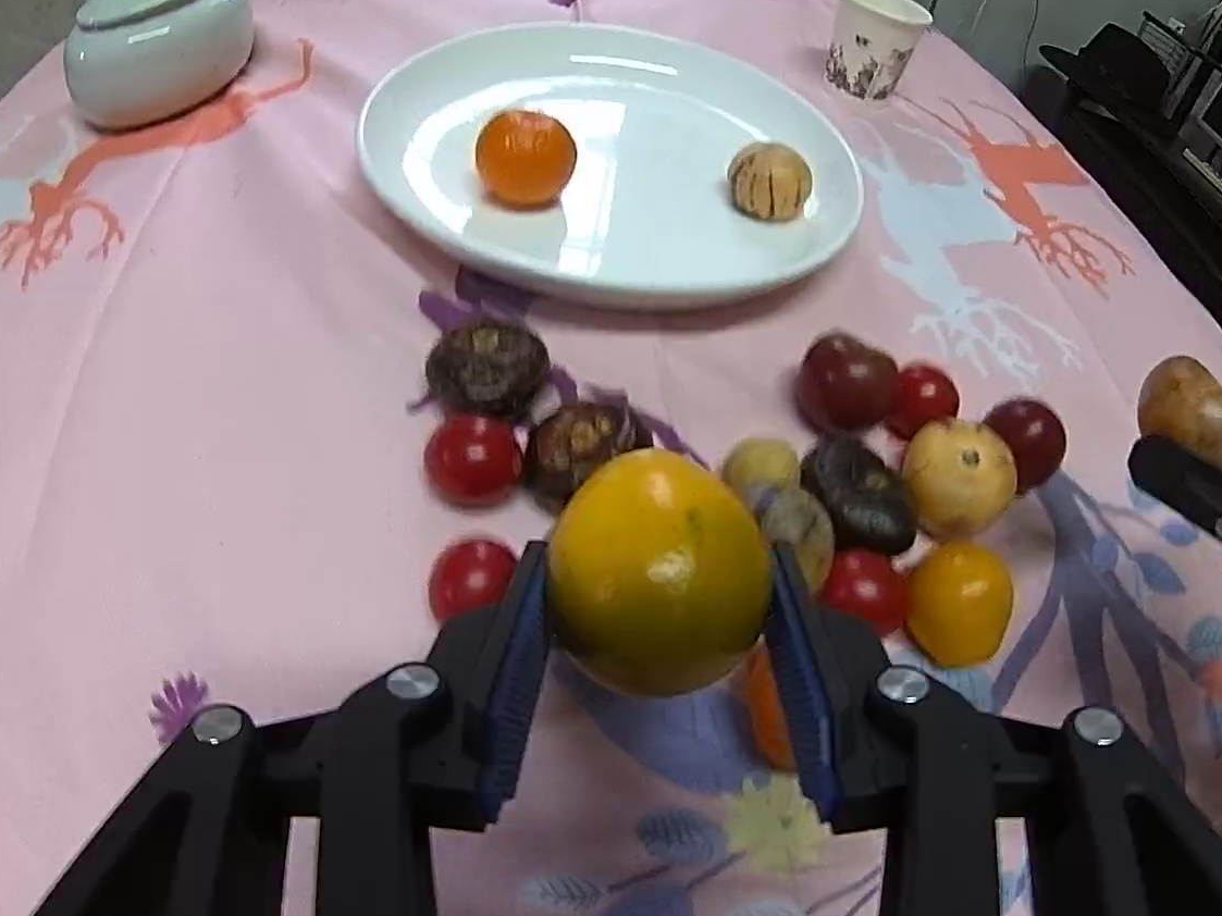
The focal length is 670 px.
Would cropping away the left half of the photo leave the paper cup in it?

Yes.

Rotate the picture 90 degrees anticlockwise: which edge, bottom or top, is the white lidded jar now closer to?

Bottom.

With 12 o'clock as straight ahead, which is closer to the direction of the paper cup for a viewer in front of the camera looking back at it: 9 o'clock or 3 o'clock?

9 o'clock.

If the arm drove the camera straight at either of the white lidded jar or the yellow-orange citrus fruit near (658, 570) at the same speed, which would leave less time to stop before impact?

The yellow-orange citrus fruit.

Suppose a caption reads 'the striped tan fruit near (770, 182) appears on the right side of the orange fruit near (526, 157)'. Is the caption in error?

No.

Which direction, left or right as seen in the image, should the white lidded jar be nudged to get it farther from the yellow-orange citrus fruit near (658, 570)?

Left.

